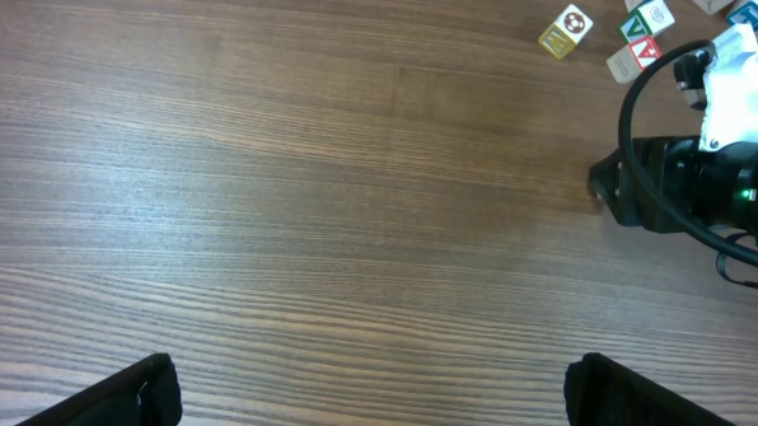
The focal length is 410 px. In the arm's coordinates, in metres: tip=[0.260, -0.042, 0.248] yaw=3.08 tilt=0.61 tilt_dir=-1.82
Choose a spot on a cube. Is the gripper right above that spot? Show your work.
Cube: pixel (640, 52)
Going straight down, the gripper lands at: (338, 312)
Offset right in the picture ≈ 0.282 m
Offset up in the picture ≈ 0.246 m
Picture right, in the arm's axes = (cos(yaw), sin(yaw)) = (cos(3.08), sin(3.08)) = (-0.998, 0.062)
Picture up, in the arm's axes = (-sin(yaw), cos(yaw)) = (-0.062, -0.998)
Move = offset right × picture right + offset up × picture up = 0.282 × (-0.998, 0.062) + 0.246 × (-0.062, -0.998) = (-0.297, -0.228) m
New position = tip + move = (0.260, -0.042) + (-0.297, -0.228) = (-0.037, -0.270) m
Length of the move = √((-0.297)² + (-0.228)²) = 0.374 m
Lined up (within 0.02 m)? 0.374 ≥ 0.02, so no
